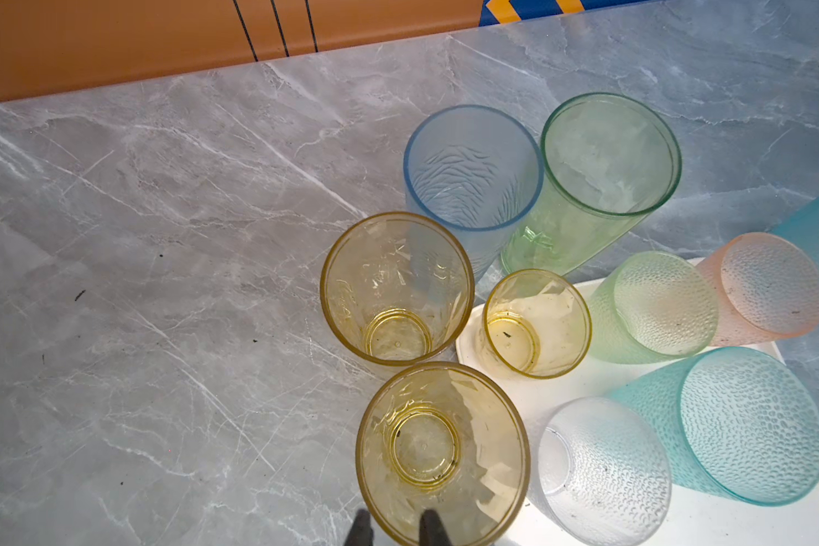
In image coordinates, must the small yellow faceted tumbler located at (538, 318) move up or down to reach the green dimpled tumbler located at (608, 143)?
up
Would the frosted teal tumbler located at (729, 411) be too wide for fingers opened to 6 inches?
No.
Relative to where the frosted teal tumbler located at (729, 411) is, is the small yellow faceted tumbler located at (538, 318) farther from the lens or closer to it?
farther
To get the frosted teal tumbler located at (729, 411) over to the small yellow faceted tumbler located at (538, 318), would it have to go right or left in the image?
left
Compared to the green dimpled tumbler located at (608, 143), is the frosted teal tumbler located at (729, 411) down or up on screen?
down
